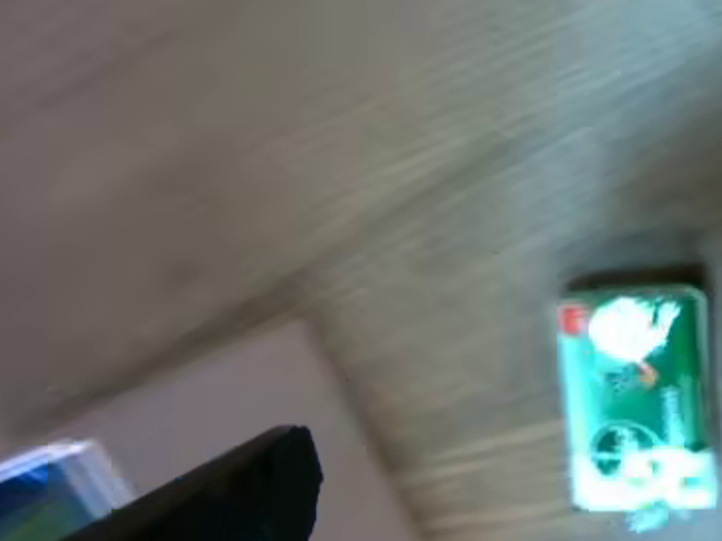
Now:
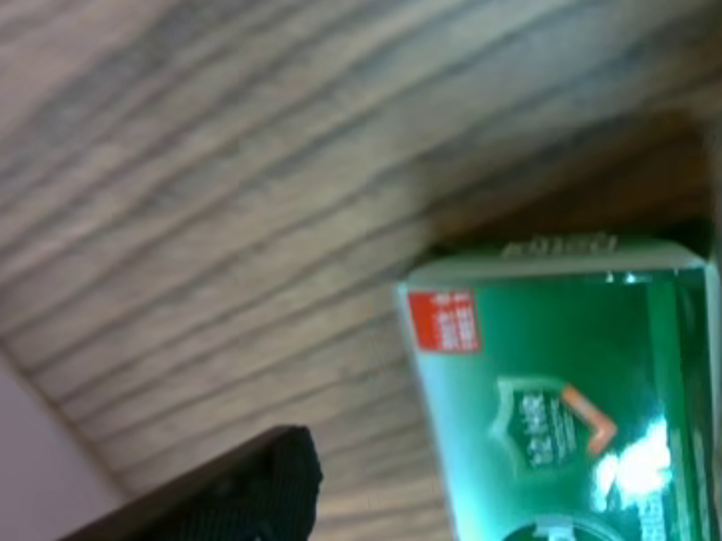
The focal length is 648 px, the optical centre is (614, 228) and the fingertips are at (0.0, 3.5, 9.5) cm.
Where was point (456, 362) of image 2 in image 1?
[580, 341]
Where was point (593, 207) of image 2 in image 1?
[646, 271]
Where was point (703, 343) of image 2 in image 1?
[698, 331]
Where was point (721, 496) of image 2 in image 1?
[710, 415]
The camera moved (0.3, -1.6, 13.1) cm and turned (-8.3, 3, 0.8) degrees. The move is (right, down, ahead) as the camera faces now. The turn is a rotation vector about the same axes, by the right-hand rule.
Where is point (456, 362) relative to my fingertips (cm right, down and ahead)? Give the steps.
Same point in image 1: (580, 341)
Lens distortion: small
With the camera's turn undone = (580, 341) rotated by (8.3, -3, -0.8) degrees = (547, 247)
Parallax in y = 247 - 362 = -115 px
Pixels from centre = 247 - 228 = 19 px
Depth = (focal length · move down - pixels from centre · move ahead) / parallax = (648 · (-1.6) - 19 · 13.1) / (-115) = (-1036.8 - 248.9) / (-115) = -1285.7 / (-115) = 11.2 cm
Right of the camera = (x - centre x) · depth / focal length = (456 - 614) · 11.2 / 648 = -2.7 cm
Down from the camera = (y - centre y) · depth / focal length = (362 - 228) · 11.2 / 648 = 2.3 cm
From the fingertips = (right, down, depth) - fingertips = (-2.7, 2.3, 11.2) - (0.0, 3.5, 9.5) = (-2.7, -1.2, 1.7) cm
Between the fingers? no
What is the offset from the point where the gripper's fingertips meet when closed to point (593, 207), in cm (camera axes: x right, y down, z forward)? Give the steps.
Same point in image 1: (646, 271)
Lens distortion: small
With the camera's turn undone = (646, 271) rotated by (8.3, -3, -0.8) degrees = (612, 177)
Parallax in y = 177 - 207 = -30 px
Pixels from centre = 177 - 228 = -51 px
Depth = (focal length · move down - pixels from centre · move ahead) / parallax = (648 · (-1.6) - (-51) · 13.1) / (-30) = (-1036.8 - (-668.1)) / (-30) = -368.7 / (-30) = 12.3 cm
Right of the camera = (x - centre x) · depth / focal length = (593 - 614) · 12.3 / 648 = -0.4 cm
Down from the camera = (y - centre y) · depth / focal length = (207 - 228) · 12.3 / 648 = -0.4 cm
From the fingertips = (right, down, depth) - fingertips = (-0.4, -0.4, 12.3) - (0.0, 3.5, 9.5) = (-0.4, -3.9, 2.8) cm
Between the fingers? no
